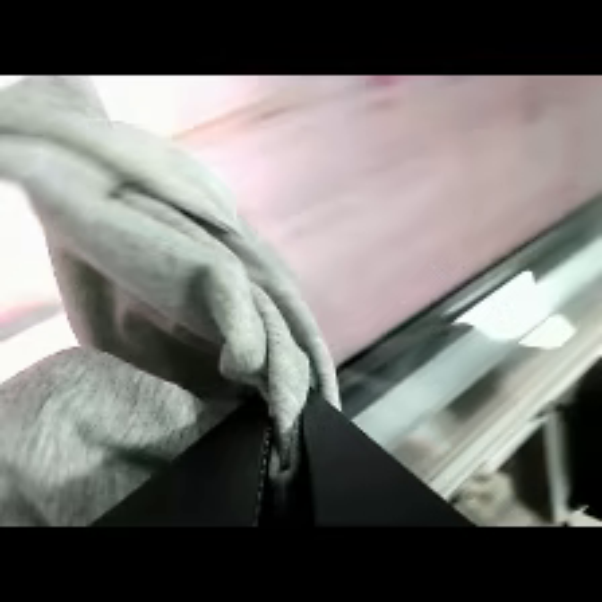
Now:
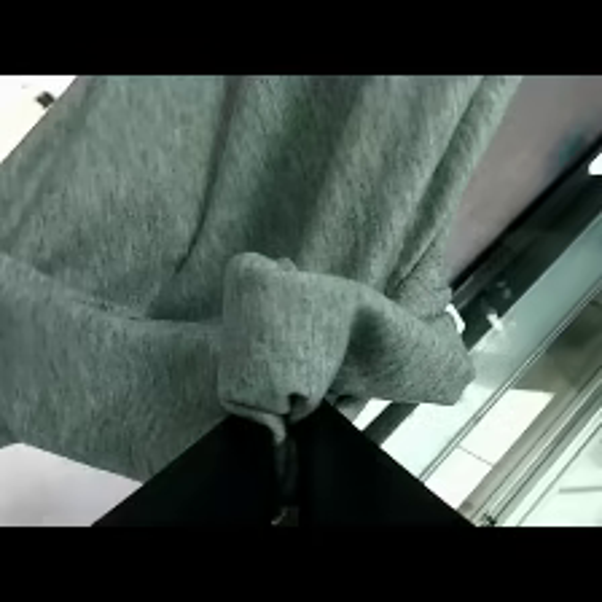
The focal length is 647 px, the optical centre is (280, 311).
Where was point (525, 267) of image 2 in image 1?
[401, 365]
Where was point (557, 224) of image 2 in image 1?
[430, 337]
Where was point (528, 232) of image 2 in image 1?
[408, 336]
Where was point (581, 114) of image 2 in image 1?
[459, 255]
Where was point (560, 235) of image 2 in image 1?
[430, 346]
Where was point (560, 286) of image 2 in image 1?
[424, 389]
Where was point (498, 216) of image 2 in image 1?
[389, 315]
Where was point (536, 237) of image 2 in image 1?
[413, 343]
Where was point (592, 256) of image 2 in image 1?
[451, 372]
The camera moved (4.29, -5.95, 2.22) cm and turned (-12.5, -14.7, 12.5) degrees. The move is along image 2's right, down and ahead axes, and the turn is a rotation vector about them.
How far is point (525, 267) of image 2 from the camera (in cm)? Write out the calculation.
In image 1: (401, 365)
Lens distortion: small
Corrected for the turn = (401, 365) rotated by (12.5, 14.7, -12.5) degrees = (581, 172)
Disparity in y = 172 - 267 = -95 px
Pixels from centre = 172 - 311 = -139 px
Depth = (focal length * move down - pixels from centre * move ahead) / disparity = (647 * (-5.95) - (-139) * 2.22) / (-95) = (-3849.65 - (-308.58)) / (-95) = -3541.07 / (-95) = 37.3 cm
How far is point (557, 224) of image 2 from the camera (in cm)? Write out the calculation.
In image 1: (430, 337)
Lens distortion: small
Corrected for the turn = (430, 337) rotated by (12.5, 14.7, -12.5) degrees = (611, 133)
Disparity in y = 133 - 224 = -91 px
Pixels from centre = 133 - 311 = -178 px
Depth = (focal length * move down - pixels from centre * move ahead) / disparity = (647 * (-5.95) - (-178) * 2.22) / (-91) = (-3849.65 - (-395.16)) / (-91) = -3454.49 / (-91) = 38.0 cm
